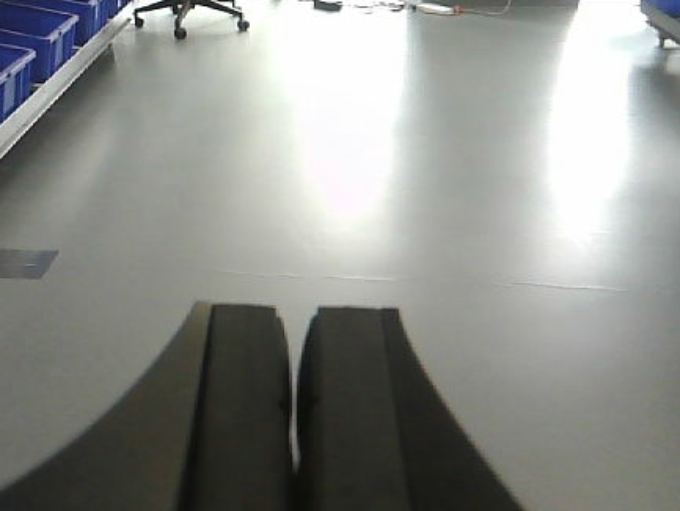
**Tell me the distance from the camera to the spot at (569, 76).
[A] 23.56 m [B] 3.30 m [C] 12.24 m [D] 6.36 m**
[B]

**What is the depth value of the spot at (68, 510)?
[A] 0.07 m [B] 0.03 m [C] 0.02 m [D] 0.01 m**
[A]

**If you measured straight from the spot at (153, 121) to the spot at (434, 315) with a ruler, what would you get?
[A] 9.02 m [B] 4.95 m [C] 1.49 m [D] 2.71 m**
[C]

**Which has the lower depth value, the spot at (102, 93) or the spot at (475, 180)?
[A] the spot at (102, 93) [B] the spot at (475, 180)**
[B]

**Roughly how much farther back than the spot at (153, 121) is the spot at (487, 84)?
[A] 0.43 m [B] 0.72 m**
[A]

